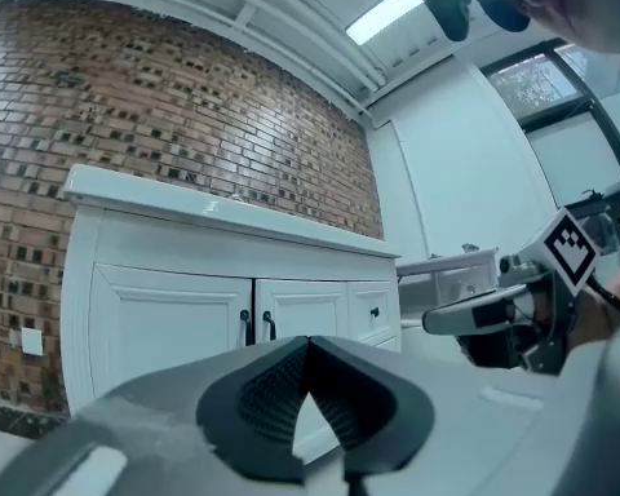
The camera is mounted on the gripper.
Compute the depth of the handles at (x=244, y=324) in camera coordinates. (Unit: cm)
About 35.8 cm
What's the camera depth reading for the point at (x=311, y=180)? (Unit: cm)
About 122.9 cm
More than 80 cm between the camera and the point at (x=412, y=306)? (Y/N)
Y
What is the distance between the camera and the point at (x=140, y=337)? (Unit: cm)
About 23.5 cm
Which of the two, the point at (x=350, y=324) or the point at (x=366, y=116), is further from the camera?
The point at (x=366, y=116)
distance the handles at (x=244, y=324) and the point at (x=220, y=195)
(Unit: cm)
About 66.4 cm
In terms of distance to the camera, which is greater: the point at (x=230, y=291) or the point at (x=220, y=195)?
The point at (x=220, y=195)
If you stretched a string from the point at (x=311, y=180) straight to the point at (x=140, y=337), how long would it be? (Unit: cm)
About 119.1 cm
